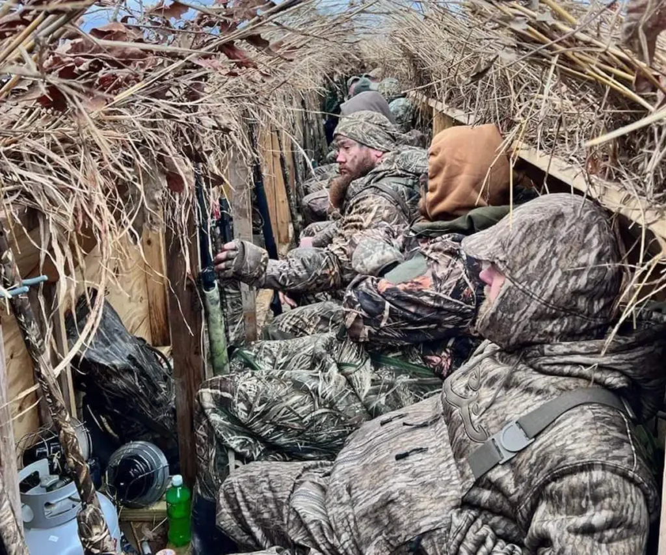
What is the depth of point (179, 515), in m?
2.863
